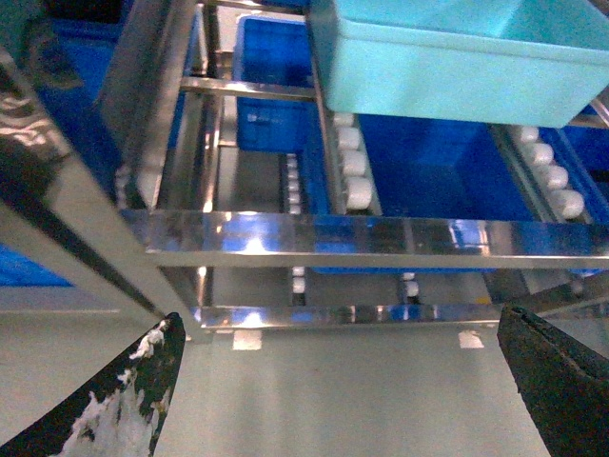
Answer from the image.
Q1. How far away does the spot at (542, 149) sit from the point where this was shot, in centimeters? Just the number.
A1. 46

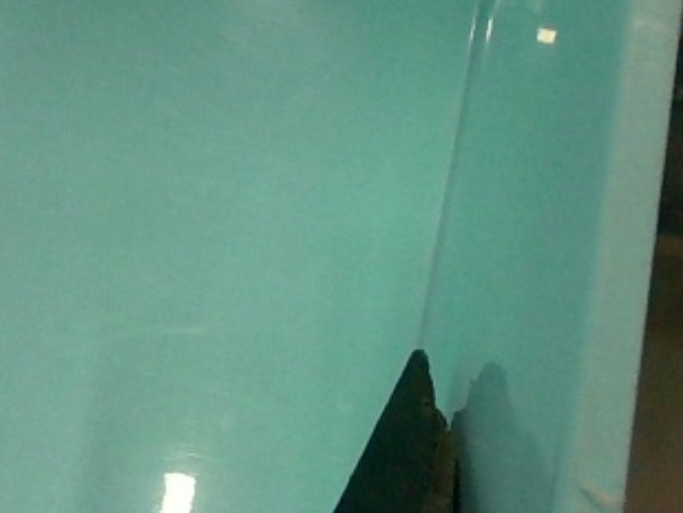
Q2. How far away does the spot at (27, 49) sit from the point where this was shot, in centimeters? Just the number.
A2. 17

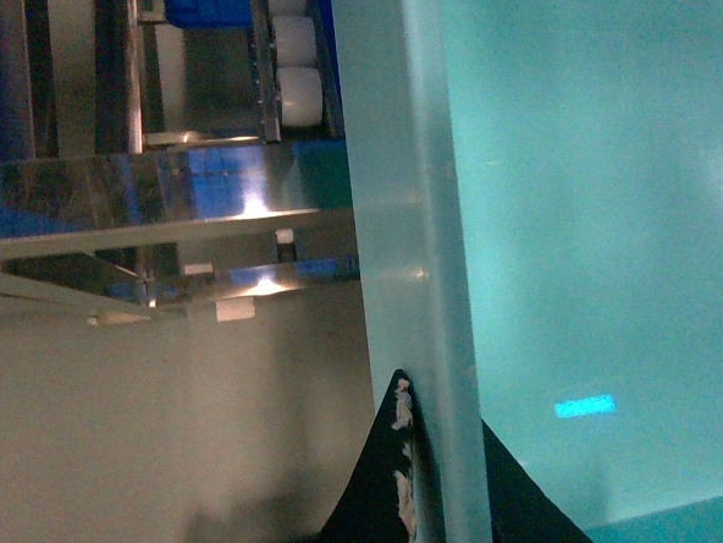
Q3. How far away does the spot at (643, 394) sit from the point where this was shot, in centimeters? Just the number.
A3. 16

